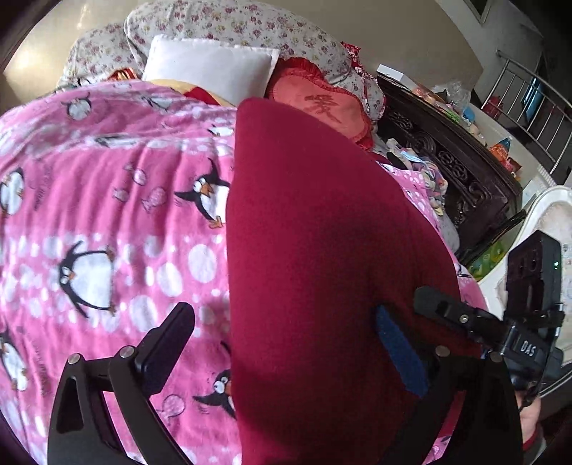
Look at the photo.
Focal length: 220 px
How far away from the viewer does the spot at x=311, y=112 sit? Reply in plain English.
The spot at x=311, y=112 sits 23.0 inches from the camera.

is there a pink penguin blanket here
yes

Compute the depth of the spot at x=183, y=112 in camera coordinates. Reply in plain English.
The range from the camera to the spot at x=183, y=112 is 9.5 inches.

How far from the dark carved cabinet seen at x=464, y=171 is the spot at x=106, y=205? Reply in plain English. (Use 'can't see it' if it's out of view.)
The spot at x=106, y=205 and the dark carved cabinet seen at x=464, y=171 sit about 40.7 inches from each other.

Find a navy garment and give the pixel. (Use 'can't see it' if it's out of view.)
can't see it

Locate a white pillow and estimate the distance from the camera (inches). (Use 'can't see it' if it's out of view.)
x=211, y=68, 16.7 inches

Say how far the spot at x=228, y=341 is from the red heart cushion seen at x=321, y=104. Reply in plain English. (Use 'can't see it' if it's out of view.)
Between the spot at x=228, y=341 and the red heart cushion seen at x=321, y=104, the distance is 27.6 inches.

